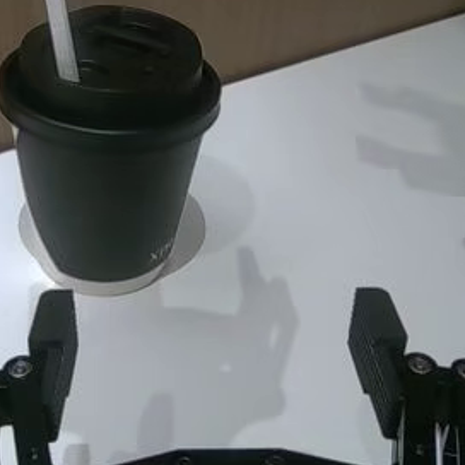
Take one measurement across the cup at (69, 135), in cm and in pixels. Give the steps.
Real span ≈ 7.8 cm
Edges: (2, 112), (190, 177)
Span in pixels = sqrt((190 - 2)^2 + (177 - 112)^2) = 199 px
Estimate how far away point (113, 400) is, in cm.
25.9
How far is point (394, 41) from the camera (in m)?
0.595
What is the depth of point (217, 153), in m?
0.412
